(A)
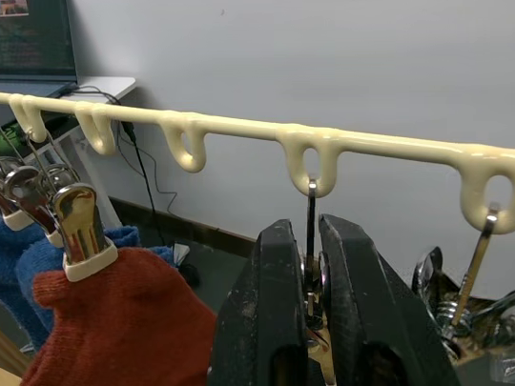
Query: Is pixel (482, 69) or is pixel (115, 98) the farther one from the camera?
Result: Pixel (115, 98)
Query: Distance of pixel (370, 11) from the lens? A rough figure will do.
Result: Approx. 0.67 meters
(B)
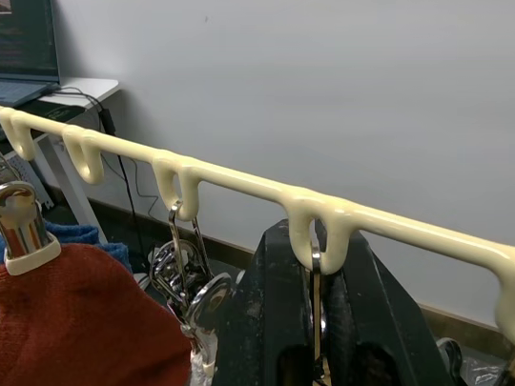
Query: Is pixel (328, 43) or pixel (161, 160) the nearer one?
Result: Pixel (161, 160)
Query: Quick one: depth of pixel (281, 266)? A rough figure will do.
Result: Approx. 0.07 meters
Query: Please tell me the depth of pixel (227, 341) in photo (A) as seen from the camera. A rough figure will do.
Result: Approx. 0.06 meters
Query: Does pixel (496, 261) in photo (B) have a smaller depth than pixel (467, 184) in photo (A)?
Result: Yes
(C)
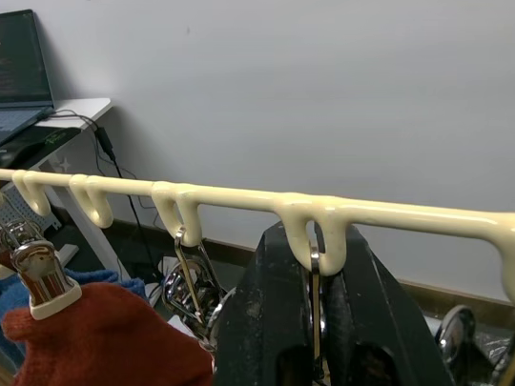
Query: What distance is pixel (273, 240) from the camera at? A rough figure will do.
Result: Approx. 0.08 meters
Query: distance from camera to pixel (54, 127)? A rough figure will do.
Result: Approx. 0.93 meters
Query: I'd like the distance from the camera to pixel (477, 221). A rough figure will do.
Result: Approx. 0.06 meters
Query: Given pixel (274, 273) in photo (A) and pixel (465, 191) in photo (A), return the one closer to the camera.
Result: Pixel (274, 273) in photo (A)
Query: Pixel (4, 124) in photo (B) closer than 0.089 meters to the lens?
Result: No
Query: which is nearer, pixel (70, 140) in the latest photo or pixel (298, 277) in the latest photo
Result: Pixel (298, 277) in the latest photo
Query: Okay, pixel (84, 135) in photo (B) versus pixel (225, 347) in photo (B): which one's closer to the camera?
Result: Pixel (225, 347) in photo (B)
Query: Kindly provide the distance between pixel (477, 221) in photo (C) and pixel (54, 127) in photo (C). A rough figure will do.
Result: Approx. 1.03 meters
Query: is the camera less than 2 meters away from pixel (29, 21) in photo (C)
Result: Yes
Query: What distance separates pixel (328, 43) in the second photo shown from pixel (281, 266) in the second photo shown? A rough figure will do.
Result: Approx. 0.75 meters
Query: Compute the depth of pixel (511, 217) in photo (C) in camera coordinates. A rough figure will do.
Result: Approx. 0.06 meters
